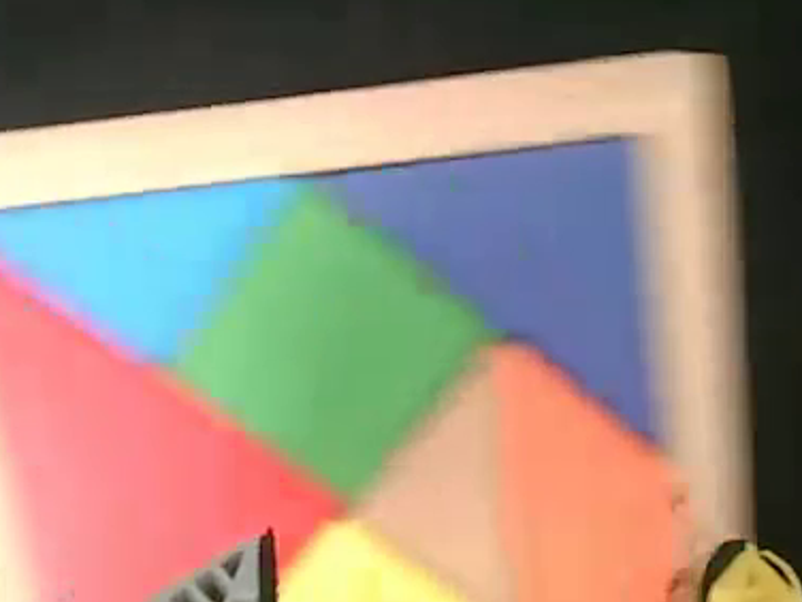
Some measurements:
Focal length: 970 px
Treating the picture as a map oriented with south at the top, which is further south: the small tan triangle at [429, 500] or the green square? the green square
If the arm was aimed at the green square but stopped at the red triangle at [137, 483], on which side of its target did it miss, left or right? left
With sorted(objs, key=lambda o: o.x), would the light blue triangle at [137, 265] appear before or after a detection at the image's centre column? before
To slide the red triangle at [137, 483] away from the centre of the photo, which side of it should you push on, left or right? right
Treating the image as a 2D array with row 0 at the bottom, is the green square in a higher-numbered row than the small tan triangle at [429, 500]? yes
